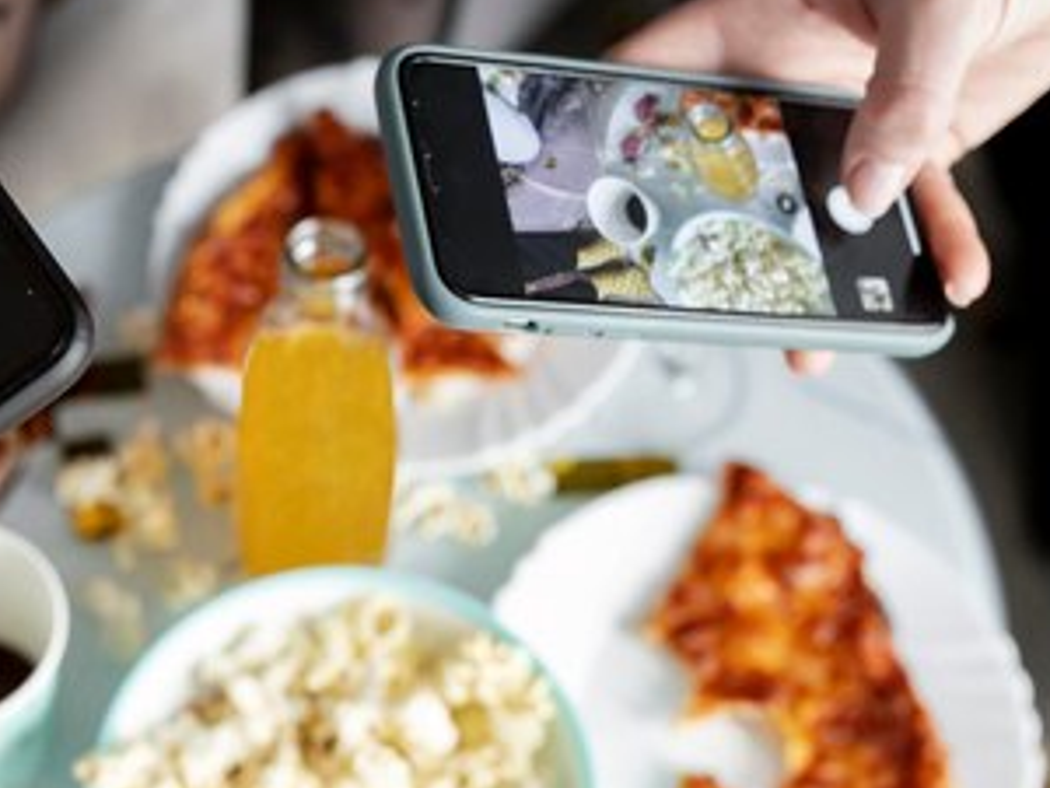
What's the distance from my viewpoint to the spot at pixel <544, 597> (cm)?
78.1cm
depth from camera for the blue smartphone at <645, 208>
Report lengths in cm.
72.5cm
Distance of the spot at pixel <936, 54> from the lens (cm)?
72.2cm
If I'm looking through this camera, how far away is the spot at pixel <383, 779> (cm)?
71.8cm
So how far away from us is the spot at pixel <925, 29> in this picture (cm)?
72.7cm
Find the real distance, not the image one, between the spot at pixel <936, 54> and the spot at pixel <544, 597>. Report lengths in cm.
19.2cm
